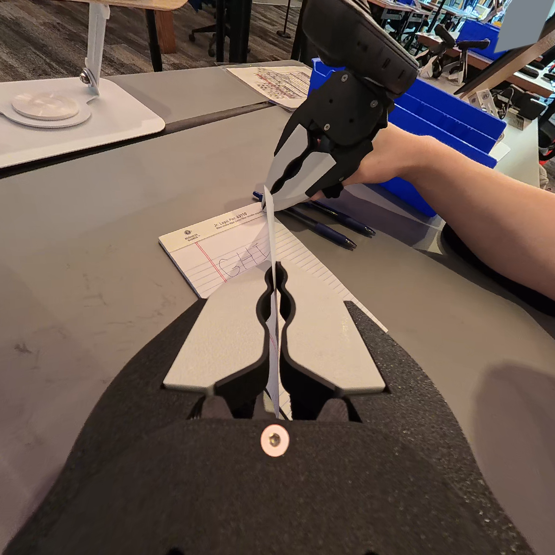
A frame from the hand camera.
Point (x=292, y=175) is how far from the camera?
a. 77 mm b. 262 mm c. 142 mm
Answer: b
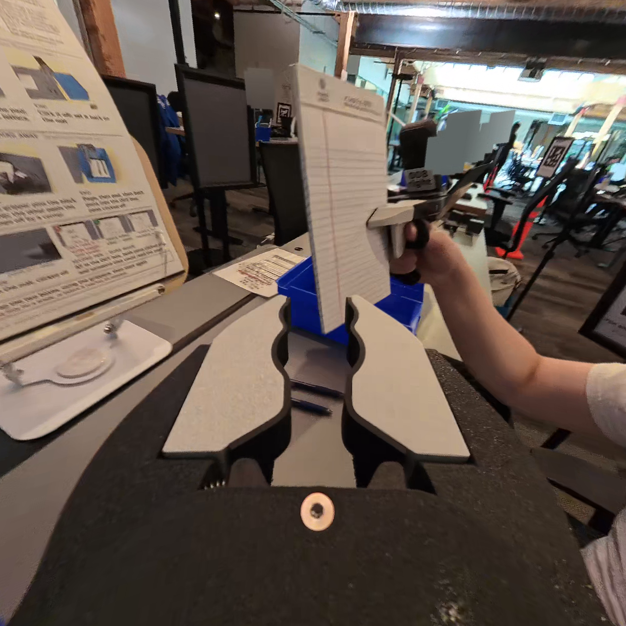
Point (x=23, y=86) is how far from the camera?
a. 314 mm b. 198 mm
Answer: a
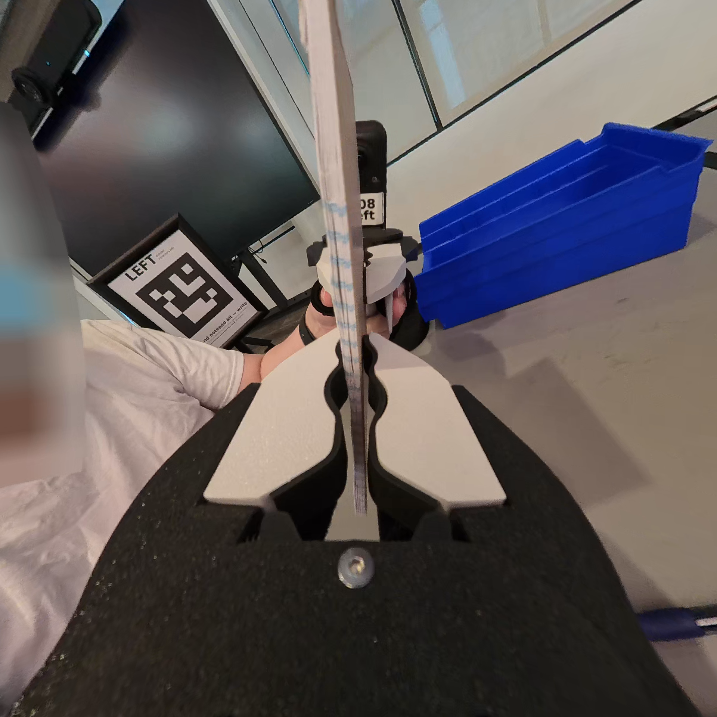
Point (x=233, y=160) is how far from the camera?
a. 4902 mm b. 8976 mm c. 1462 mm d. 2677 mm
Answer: c
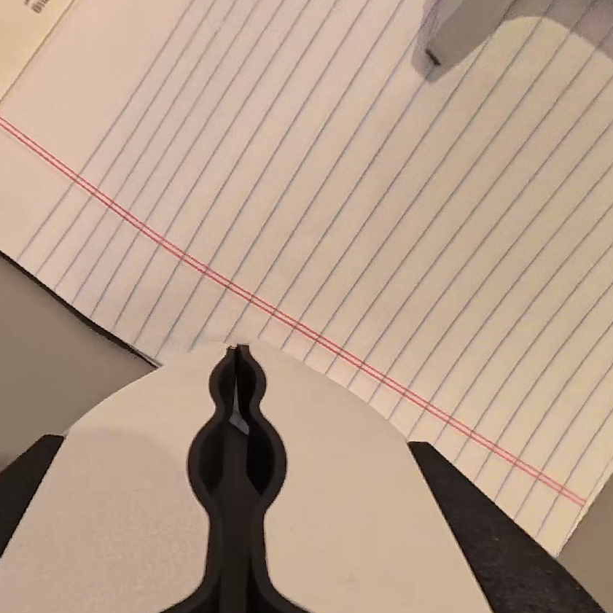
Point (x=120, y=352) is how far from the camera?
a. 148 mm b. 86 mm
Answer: a
